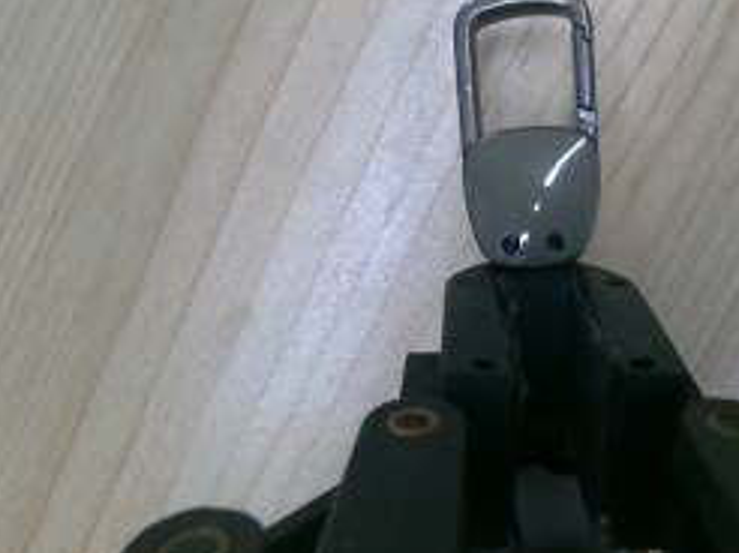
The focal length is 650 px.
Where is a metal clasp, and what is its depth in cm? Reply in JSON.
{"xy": [533, 169], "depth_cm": 8.9}
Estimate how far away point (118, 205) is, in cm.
12.3
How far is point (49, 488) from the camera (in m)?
0.133
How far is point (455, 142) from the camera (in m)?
0.116
